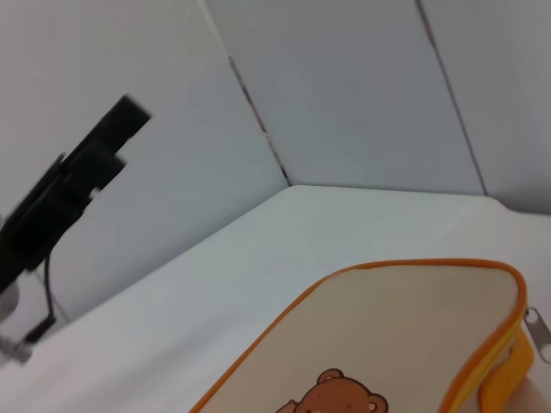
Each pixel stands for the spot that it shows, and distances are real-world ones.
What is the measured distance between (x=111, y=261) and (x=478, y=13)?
0.595 meters

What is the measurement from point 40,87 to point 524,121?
60.7 cm

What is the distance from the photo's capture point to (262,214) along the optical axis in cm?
82.3

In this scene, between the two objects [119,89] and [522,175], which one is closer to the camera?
[522,175]

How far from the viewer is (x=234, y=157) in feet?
2.805

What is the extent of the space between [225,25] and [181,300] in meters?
0.416

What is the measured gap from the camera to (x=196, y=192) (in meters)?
0.833

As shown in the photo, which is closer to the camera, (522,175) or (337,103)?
(522,175)

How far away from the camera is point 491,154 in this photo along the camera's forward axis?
1.683ft

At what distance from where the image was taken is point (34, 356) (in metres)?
0.687

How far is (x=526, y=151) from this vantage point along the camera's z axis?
18.80 inches

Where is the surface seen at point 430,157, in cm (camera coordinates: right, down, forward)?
(16.7, -5.6, 58.9)

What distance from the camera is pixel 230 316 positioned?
553 millimetres

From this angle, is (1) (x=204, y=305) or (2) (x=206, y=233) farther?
(2) (x=206, y=233)

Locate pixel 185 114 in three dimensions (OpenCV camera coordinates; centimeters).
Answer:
(-14.9, -14.6, 81.2)

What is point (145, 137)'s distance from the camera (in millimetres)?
789

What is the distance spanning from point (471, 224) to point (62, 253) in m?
0.557

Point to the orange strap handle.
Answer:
(504, 379)
